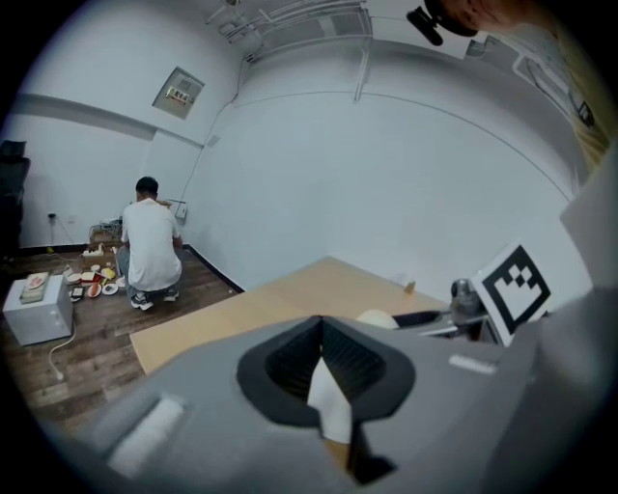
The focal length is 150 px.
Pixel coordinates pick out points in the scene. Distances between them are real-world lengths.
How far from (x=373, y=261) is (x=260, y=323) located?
0.803 m

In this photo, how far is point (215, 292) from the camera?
1.166 m

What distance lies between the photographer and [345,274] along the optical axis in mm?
701

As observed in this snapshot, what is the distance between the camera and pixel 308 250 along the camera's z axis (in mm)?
1031

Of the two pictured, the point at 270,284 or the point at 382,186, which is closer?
the point at 270,284

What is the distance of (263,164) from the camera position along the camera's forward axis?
3.669 feet

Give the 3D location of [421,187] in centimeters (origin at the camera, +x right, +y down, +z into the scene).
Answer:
(66.7, -36.1, 75.4)

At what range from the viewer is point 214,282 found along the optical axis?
1282 millimetres

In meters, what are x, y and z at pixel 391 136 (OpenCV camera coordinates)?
(0.522, -0.738, 0.781)

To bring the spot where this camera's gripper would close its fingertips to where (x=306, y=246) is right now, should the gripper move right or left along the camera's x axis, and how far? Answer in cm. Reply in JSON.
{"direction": "left", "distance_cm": 6.2}

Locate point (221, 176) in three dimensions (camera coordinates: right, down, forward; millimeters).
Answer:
(-971, -730, 1297)

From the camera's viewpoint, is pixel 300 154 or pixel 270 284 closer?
pixel 270 284

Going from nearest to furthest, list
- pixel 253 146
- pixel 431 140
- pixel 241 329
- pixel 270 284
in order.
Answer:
pixel 241 329
pixel 270 284
pixel 431 140
pixel 253 146

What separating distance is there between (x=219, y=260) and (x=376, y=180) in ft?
5.172

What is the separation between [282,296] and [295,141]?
116.1cm

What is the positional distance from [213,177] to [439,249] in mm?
2128

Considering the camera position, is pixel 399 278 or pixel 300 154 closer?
pixel 399 278

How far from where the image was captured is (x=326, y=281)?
55.4 centimetres

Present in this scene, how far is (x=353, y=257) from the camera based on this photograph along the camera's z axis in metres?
0.928

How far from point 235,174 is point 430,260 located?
1742 mm

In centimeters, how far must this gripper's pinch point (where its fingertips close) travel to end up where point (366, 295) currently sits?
48.5

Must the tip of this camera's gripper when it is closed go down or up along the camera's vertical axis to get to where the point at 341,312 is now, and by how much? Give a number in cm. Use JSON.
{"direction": "down", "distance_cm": 12.8}

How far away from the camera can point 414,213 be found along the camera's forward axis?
78.3cm

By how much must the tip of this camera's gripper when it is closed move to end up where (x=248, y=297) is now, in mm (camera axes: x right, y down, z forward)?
(-156, 65, 194)

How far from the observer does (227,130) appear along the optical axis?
1273 millimetres

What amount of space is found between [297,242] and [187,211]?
5.084 feet

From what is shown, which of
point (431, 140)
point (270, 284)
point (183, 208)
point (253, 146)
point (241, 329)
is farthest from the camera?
point (183, 208)
